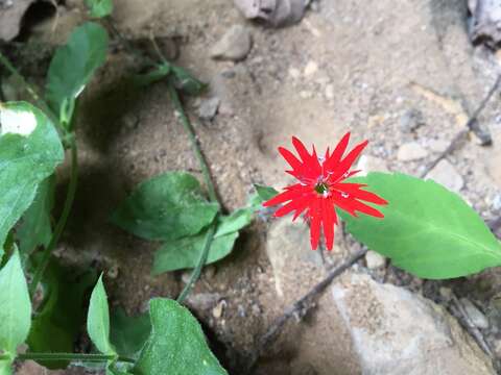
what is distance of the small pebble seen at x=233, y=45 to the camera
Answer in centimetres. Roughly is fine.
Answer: 37 cm, roughly.
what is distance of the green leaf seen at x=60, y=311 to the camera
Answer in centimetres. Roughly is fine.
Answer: 31 cm, roughly.
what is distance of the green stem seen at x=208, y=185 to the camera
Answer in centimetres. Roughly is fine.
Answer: 33 cm, roughly.
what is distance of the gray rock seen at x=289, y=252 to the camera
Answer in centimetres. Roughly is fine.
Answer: 32 cm, roughly.
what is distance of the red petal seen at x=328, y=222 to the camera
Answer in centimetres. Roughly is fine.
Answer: 25 cm, roughly.
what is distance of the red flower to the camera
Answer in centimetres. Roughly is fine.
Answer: 27 cm, roughly.
